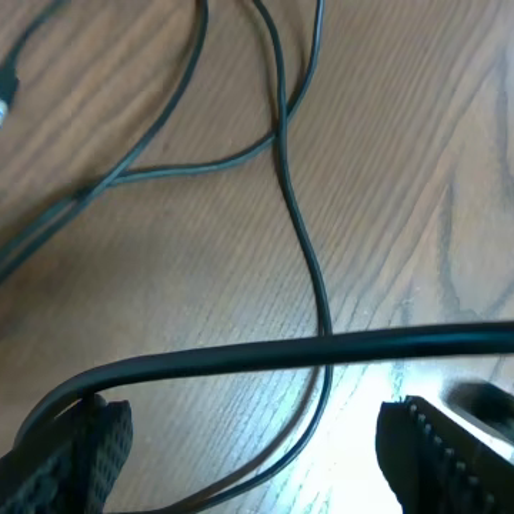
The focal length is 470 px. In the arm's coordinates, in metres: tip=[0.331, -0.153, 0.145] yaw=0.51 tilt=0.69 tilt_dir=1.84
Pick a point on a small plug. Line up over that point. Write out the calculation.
Small plug: at (2, 83)
Where the gripper would land: (197, 381)
Offset right in the image: about -0.109 m
Offset up in the image: about 0.151 m
Image right, in the arm's axes = (cos(yaw), sin(yaw)) = (cos(0.51), sin(0.51)) = (0.873, 0.488)
Image up, in the arm's axes = (-sin(yaw), cos(yaw)) = (-0.488, 0.873)
Move = offset right * image right + offset up * image up = -0.109 * (0.873, 0.488) + 0.151 * (-0.488, 0.873) = (-0.169, 0.079) m
Target = tip + move = (0.331, -0.153) + (-0.169, 0.079) = (0.162, -0.074) m
Distance to move = sqrt((-0.169)^2 + 0.079^2) = 0.187 m
Lined up to begin with (within 0.02 m)? 0.187 >= 0.02, so no
